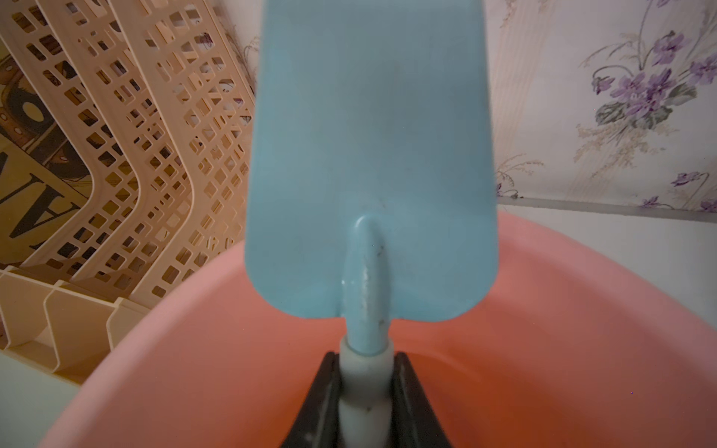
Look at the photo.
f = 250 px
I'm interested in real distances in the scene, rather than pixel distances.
the spot at pixel x=337, y=143 to the spot at pixel x=71, y=136 dist - 39.0 centimetres
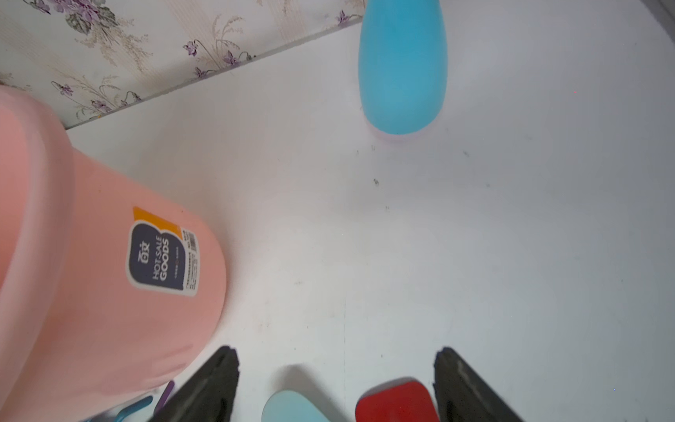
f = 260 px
the spot at pixel x=238, y=226 to the spot at pixel x=585, y=402 dist - 33.1 centimetres
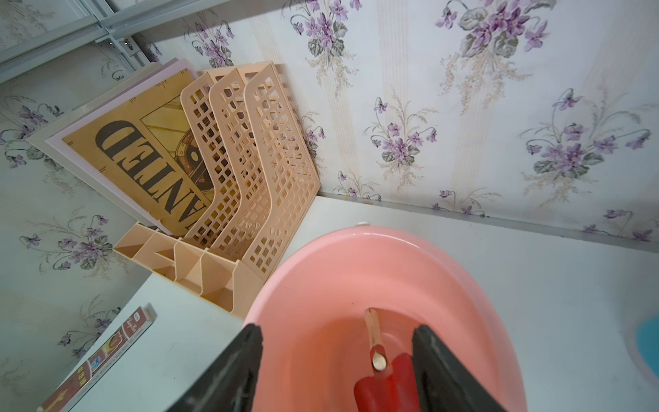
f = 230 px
the spot at pixel x=577, y=181 to the spot at pixel x=299, y=126 dist - 46.7 centimetres
